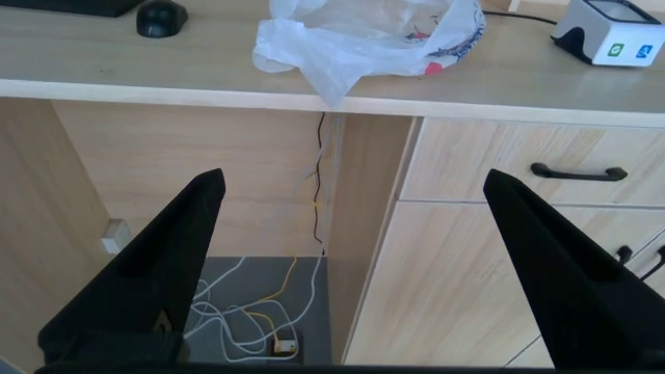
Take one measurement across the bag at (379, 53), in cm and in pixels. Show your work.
Physical span ~ 21.5 cm
Edge pixels: (253, 53), (466, 53)
Span in the image = 466 - 253 = 213 px
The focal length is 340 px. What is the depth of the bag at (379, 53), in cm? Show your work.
Distance = focal length * physical span / span in the image = 340 * 21.5 / 213 = 34.3 cm
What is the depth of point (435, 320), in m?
0.653
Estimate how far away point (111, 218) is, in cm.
105.4
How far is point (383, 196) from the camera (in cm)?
47.9
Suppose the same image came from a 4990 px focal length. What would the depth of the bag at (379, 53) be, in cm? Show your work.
Distance = focal length * physical span / span in the image = 4990 * 21.5 / 213 = 503.7 cm
